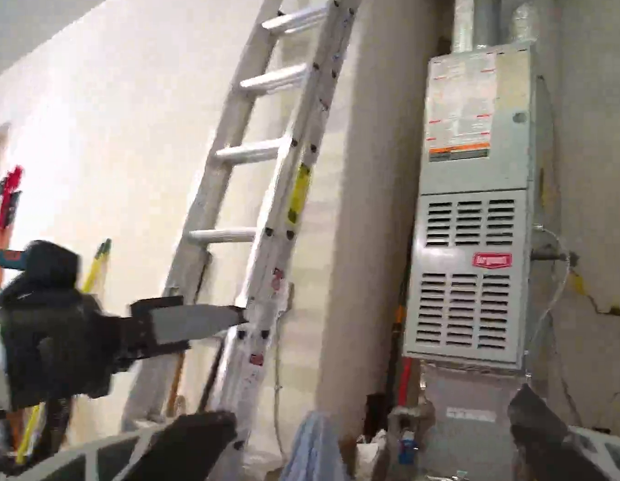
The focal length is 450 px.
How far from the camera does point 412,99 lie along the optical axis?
6.766 feet

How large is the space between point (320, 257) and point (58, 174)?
2.139 m

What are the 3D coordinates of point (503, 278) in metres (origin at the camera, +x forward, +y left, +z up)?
(1.194, -0.537, -0.094)

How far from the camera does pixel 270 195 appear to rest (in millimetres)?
1324

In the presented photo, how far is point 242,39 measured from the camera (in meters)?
2.083

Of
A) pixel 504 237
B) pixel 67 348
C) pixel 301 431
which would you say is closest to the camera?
pixel 67 348

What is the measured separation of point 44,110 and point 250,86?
2.366m

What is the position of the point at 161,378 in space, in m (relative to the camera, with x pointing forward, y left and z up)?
(1.402, 0.476, -0.423)

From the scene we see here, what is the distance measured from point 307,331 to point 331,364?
0.457ft

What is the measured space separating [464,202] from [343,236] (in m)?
0.438

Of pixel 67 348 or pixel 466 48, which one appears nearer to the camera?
pixel 67 348

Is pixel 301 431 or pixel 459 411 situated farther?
pixel 459 411

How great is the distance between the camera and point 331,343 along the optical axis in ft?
4.918

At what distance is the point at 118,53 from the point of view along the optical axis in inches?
109.17

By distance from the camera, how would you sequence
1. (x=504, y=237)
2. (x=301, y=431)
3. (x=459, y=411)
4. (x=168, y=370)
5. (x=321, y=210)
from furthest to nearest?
1. (x=321, y=210)
2. (x=168, y=370)
3. (x=459, y=411)
4. (x=504, y=237)
5. (x=301, y=431)

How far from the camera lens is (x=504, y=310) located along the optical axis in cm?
117.0

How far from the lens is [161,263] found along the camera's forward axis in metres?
2.049

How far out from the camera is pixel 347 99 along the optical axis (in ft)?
5.407

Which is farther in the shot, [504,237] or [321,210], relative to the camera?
[321,210]

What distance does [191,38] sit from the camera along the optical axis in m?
2.332

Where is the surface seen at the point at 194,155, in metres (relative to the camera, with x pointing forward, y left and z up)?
(2.085, 0.520, 0.388)

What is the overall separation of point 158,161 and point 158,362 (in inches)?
45.45

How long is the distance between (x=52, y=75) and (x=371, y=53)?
2.734 meters
